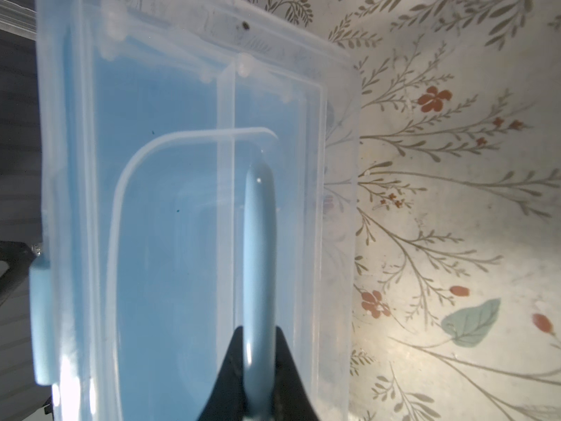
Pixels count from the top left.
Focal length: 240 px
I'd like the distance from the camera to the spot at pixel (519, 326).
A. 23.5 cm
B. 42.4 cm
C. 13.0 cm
C.

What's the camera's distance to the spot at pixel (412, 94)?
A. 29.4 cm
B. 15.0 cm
B.

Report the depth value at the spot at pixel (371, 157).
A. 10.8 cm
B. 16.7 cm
B.

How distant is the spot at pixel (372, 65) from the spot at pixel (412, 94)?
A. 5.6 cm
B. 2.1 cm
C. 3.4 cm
C.

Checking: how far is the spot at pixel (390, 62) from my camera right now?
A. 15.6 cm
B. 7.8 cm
A.

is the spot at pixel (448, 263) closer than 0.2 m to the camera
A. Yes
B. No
A.

